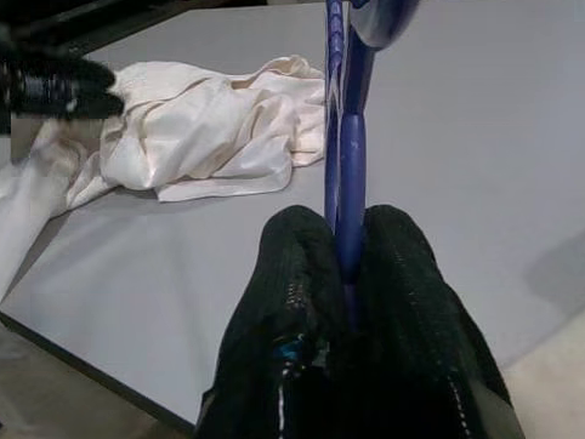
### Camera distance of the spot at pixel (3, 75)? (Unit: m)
Around 0.305 m.

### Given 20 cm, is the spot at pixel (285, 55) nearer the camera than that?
no

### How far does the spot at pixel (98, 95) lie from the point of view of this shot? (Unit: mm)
353 mm from the camera.

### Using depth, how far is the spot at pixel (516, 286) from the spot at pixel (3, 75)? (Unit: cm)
Roughly 32.3 cm in a straight line.

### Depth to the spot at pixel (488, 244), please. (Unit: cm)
26.1 cm or so.

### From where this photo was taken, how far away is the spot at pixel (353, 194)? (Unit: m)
It's about 0.089 m away.

